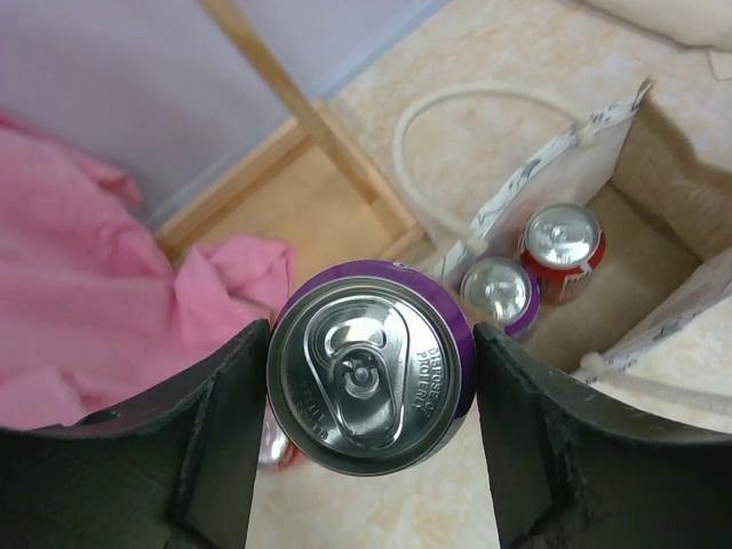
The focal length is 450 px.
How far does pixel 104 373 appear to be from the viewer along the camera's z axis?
1.252 ft

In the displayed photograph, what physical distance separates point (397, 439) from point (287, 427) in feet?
0.100

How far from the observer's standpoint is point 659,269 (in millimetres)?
414

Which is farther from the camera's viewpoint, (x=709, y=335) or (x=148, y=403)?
(x=709, y=335)

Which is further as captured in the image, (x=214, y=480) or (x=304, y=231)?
(x=304, y=231)

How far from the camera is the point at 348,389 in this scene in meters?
0.120

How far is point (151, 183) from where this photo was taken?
59.7cm

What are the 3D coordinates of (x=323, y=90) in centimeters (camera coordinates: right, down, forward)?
(-6.7, -25.4, 61.4)

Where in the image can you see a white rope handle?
[460,92]

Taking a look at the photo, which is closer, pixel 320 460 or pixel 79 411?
pixel 320 460

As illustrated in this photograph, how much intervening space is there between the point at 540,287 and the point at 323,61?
0.420 metres

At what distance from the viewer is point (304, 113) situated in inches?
14.45

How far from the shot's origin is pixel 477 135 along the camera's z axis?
516 millimetres

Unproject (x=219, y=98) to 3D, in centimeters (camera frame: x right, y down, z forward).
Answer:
(-19.2, -22.2, 55.8)

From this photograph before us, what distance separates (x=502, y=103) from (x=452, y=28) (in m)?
0.138

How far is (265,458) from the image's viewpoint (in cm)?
37.3

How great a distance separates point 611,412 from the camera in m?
0.076

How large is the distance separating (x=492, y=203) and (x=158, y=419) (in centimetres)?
29.1
